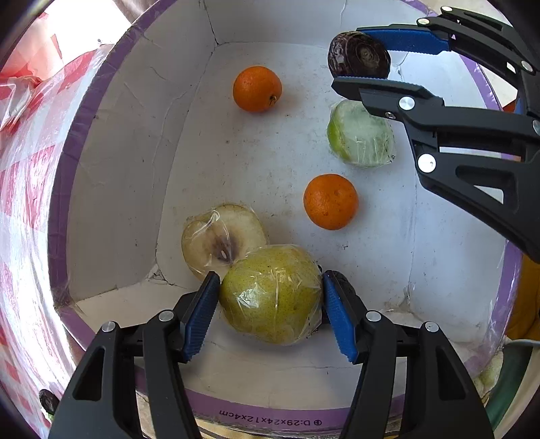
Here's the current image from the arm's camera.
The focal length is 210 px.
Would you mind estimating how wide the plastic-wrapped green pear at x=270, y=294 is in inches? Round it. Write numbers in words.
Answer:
two inches
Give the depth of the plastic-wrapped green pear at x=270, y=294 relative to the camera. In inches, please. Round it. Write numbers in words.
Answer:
four inches
